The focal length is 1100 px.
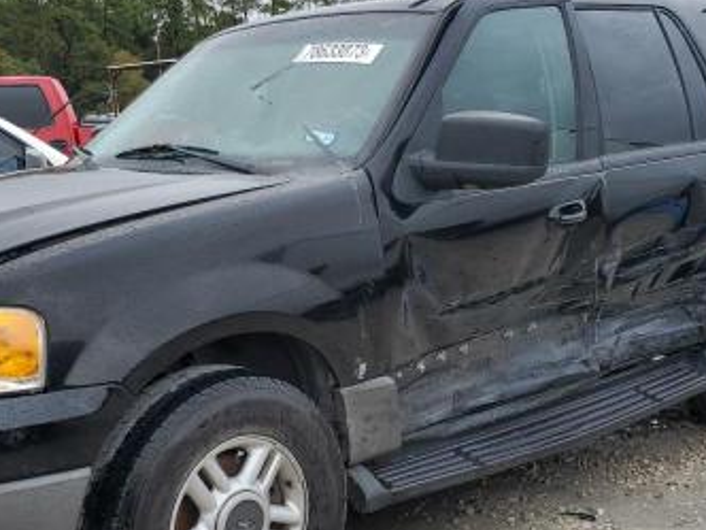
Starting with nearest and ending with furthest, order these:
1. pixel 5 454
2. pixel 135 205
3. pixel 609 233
pixel 5 454 < pixel 135 205 < pixel 609 233

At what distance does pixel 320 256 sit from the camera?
3074mm

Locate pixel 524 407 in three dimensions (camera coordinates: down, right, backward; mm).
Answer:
(499, 597, -3857)

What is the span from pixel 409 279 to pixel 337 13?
1.20 meters

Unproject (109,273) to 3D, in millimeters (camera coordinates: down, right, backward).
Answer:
(20, -593, -2647)

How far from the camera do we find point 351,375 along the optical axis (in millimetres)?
3188

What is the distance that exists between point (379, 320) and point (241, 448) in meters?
0.61

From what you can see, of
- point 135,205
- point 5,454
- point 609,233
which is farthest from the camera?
point 609,233

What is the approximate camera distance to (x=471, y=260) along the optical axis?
3.51m

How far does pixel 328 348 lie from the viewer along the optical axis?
3.10 metres

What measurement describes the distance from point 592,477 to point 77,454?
255cm

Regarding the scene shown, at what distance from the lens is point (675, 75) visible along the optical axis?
4.57 metres

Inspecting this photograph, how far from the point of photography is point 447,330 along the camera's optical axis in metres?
3.48

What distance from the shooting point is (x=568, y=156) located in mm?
3953

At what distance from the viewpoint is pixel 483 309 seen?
360 cm

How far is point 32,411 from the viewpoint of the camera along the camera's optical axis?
8.19 feet

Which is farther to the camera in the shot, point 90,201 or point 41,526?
point 90,201

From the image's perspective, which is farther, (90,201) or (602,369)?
(602,369)

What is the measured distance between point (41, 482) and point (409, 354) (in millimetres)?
1266

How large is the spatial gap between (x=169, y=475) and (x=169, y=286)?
1.54 feet

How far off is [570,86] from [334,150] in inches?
44.1

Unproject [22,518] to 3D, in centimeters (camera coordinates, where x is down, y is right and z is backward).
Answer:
(59, -77, -249)

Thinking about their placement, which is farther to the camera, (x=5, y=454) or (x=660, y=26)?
(x=660, y=26)
